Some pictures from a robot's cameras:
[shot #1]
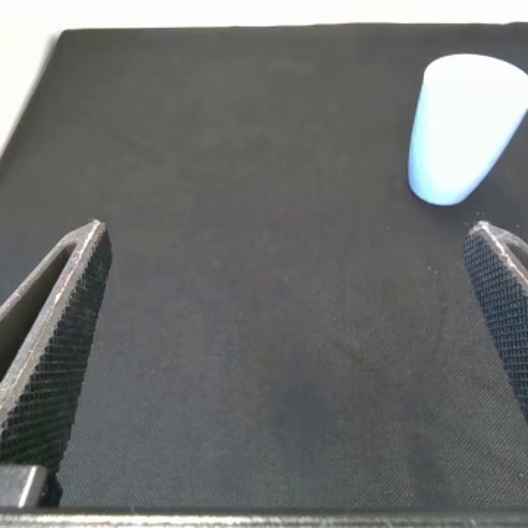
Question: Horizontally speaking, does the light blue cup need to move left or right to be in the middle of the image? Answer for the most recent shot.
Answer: Left.

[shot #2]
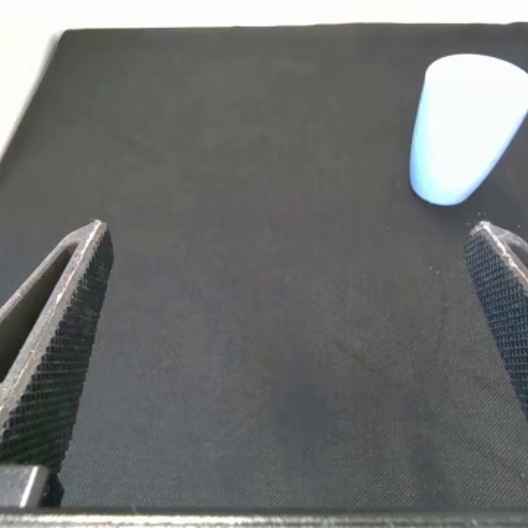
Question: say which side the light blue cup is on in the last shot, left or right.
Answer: Right.

